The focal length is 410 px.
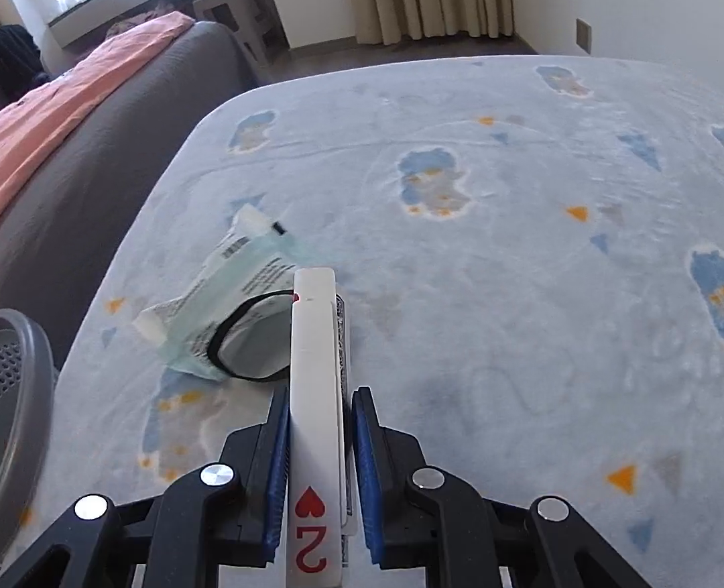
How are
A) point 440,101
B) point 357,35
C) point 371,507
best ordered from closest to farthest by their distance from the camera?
1. point 371,507
2. point 440,101
3. point 357,35

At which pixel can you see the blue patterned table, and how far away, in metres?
[557,316], 0.207 metres

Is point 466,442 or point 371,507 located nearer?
point 371,507

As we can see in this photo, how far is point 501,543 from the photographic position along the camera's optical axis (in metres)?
0.064

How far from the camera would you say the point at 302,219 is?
291 mm

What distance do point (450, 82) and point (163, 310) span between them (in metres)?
0.361

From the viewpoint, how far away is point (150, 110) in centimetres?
64.0

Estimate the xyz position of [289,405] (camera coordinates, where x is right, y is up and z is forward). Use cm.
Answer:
(-1.9, -3.0, 10.7)

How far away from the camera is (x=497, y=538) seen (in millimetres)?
65

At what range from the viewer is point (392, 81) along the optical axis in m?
0.414

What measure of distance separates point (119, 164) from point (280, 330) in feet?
1.764

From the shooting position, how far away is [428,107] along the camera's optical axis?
0.363 meters

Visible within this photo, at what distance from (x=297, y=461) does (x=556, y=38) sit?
150.8 cm

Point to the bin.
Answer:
(21, 383)

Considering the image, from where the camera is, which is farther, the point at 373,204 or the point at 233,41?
the point at 233,41

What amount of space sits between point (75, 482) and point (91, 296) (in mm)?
400

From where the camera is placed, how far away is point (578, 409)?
173mm

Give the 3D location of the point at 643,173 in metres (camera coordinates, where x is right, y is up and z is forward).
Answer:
(0.227, 0.095, 0.262)

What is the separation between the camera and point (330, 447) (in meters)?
0.100
